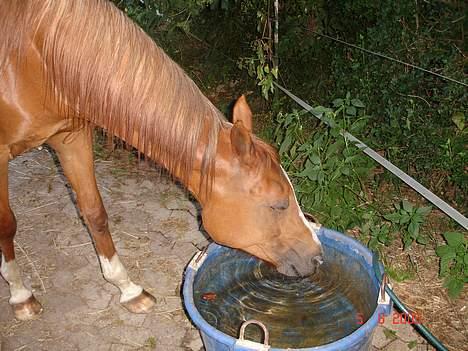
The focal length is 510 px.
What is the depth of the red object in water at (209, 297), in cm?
226.2
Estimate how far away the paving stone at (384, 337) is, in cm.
236.1
